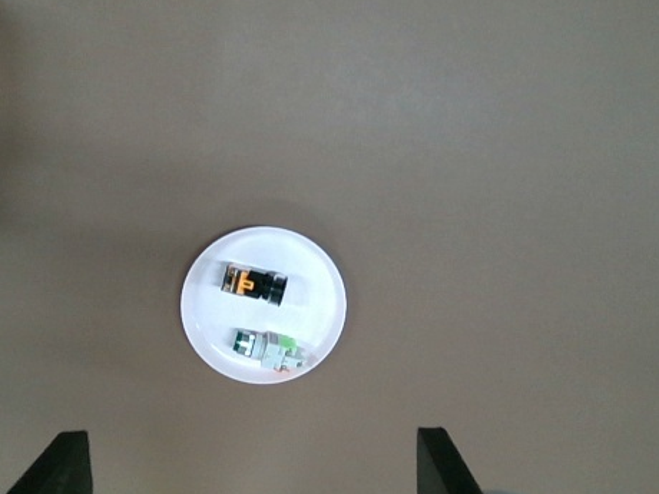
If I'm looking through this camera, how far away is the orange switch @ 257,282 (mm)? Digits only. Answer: 609
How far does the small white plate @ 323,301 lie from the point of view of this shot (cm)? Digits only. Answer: 63.2
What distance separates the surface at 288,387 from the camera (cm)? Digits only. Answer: 65.7
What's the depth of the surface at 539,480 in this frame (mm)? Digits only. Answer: 725
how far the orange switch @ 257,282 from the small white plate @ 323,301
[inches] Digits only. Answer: 3.1
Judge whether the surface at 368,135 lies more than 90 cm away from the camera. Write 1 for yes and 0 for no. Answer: 0
